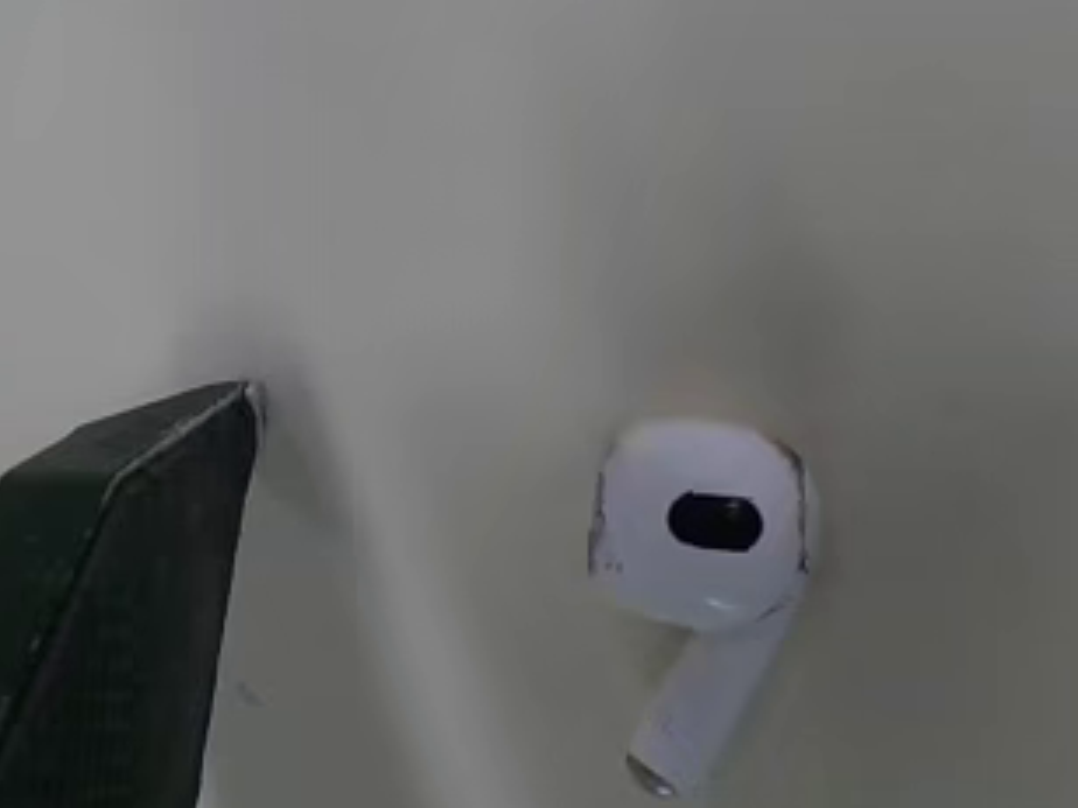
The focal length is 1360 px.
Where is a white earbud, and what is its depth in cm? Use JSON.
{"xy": [708, 512], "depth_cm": 9.9}
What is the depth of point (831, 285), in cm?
10.0
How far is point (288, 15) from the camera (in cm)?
9.8
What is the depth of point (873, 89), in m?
0.10
